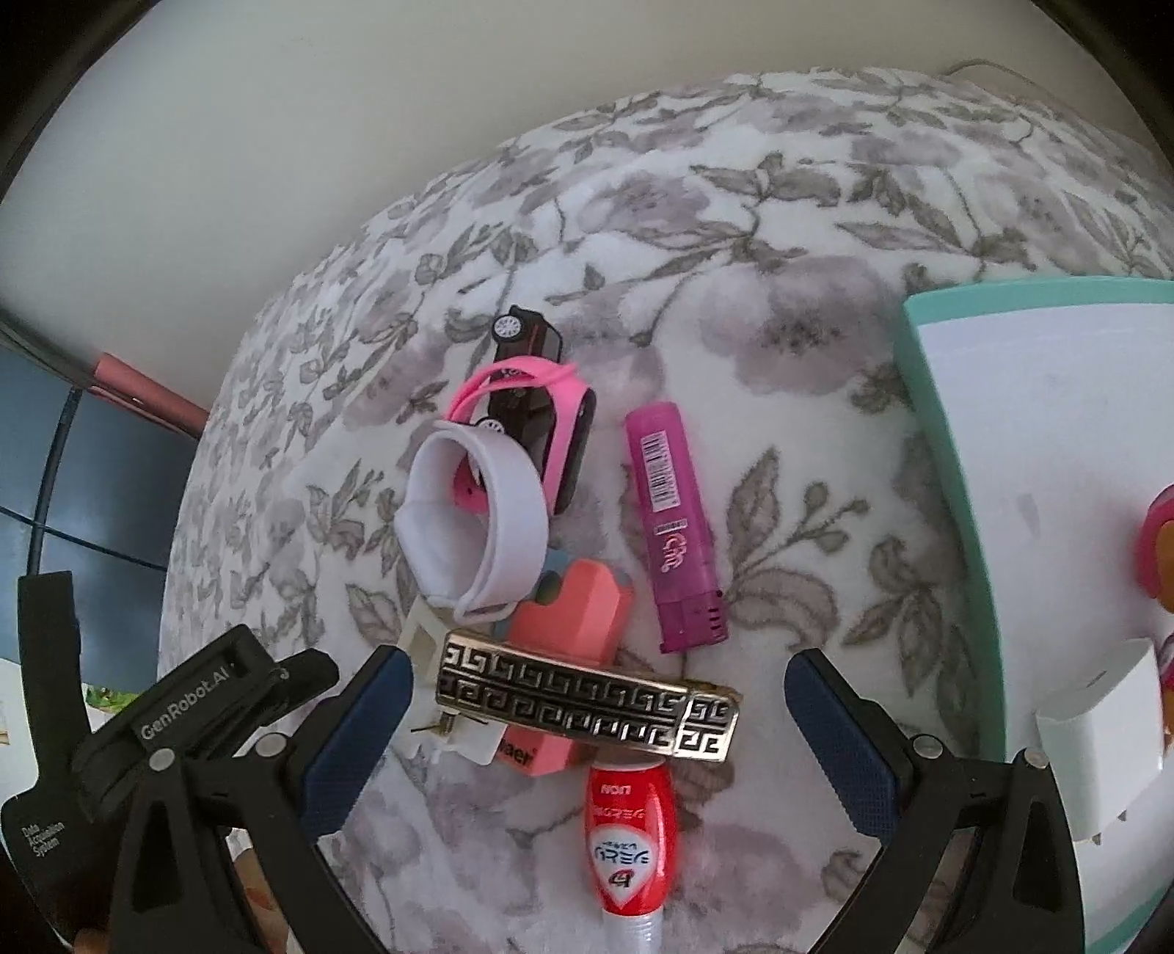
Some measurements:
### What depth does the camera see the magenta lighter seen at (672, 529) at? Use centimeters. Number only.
13.1

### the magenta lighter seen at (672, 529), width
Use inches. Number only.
0.8

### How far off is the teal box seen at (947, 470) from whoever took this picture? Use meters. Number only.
0.093

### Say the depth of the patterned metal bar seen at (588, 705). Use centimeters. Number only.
10.8

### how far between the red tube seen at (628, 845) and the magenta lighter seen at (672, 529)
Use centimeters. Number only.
9.4

